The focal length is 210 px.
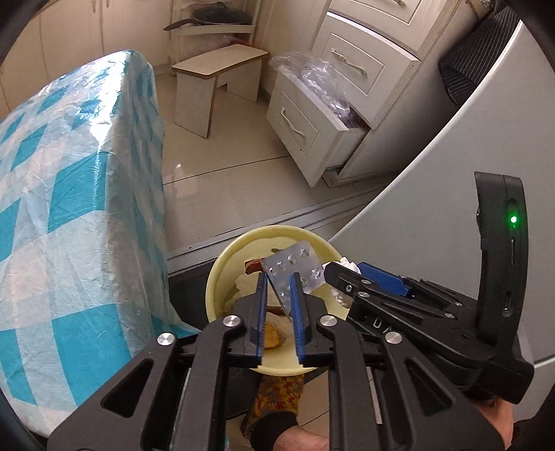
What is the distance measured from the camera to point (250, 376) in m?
0.406

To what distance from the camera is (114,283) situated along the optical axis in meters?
0.083

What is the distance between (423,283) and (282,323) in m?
0.314

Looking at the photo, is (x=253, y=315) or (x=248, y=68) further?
(x=248, y=68)

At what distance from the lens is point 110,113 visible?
131 mm

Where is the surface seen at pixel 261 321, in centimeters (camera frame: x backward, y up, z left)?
(-8.2, -3.9, 0.6)

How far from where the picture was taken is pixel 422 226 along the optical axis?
26.6cm

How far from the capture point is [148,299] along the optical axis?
131 millimetres

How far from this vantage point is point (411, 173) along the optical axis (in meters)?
0.257

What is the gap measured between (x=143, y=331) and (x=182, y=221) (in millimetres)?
492

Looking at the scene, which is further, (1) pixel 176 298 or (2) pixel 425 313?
(1) pixel 176 298

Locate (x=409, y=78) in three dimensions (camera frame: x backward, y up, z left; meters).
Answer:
(-0.300, 0.305, -0.275)

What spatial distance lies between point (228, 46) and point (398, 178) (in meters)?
0.830

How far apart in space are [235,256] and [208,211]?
12.09 inches

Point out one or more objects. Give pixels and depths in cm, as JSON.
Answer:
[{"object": "empty blister pack", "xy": [293, 258], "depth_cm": 15.6}, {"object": "yellow bowl", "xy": [222, 264], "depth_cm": 27.6}]

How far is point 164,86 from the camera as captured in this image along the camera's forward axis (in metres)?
0.802

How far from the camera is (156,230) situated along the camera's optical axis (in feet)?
0.951

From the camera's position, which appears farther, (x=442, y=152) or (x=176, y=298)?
(x=176, y=298)
